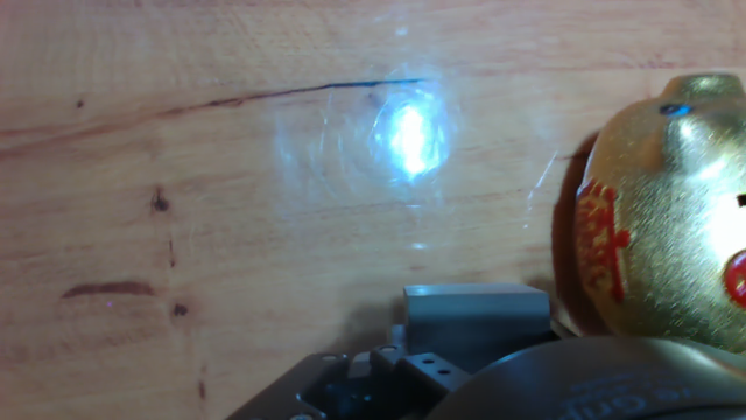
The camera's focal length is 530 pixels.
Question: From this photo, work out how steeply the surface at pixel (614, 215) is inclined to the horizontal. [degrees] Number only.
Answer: 71

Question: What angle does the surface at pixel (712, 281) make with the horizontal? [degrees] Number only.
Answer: 34

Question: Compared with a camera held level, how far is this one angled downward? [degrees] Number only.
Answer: 88

